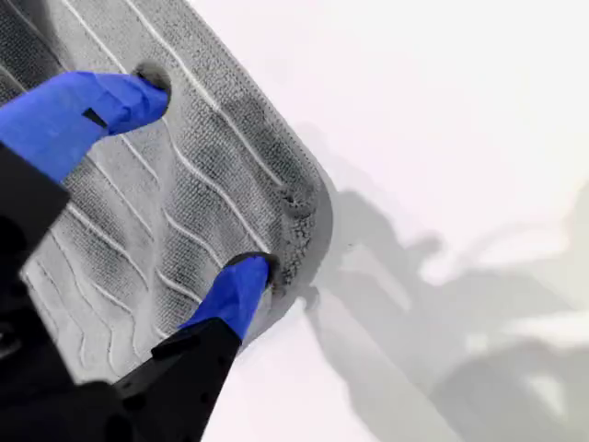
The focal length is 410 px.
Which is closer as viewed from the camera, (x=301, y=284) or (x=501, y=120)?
(x=501, y=120)

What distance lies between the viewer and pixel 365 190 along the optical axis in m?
0.159

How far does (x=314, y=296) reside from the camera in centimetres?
18.4

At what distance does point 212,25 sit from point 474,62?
0.339 feet

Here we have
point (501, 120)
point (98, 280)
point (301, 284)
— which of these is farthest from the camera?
point (98, 280)

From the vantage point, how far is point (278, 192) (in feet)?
0.548

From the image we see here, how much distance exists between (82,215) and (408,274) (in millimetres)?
176

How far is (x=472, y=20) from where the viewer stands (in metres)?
0.127

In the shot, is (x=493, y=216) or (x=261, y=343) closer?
(x=493, y=216)

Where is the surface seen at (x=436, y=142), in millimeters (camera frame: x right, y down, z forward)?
(48, -26, 142)

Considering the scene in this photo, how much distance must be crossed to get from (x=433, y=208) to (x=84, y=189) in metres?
0.178

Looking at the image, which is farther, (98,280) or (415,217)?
(98,280)

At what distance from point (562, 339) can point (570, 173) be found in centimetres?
5.5

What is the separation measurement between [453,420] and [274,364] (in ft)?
0.276

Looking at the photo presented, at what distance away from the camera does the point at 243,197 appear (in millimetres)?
174

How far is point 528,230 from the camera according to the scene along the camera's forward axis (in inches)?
5.32

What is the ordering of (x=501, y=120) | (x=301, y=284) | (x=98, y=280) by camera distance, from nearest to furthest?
(x=501, y=120), (x=301, y=284), (x=98, y=280)

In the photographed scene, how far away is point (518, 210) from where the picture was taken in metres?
0.135

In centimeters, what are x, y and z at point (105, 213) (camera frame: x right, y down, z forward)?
(-10.2, -0.3, 22.1)

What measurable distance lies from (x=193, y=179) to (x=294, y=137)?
0.048 metres

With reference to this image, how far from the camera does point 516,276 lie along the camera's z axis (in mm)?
141

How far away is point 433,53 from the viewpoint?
5.32 inches

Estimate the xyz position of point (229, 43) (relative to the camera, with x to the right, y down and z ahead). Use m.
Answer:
(-0.027, -0.071, 0.169)
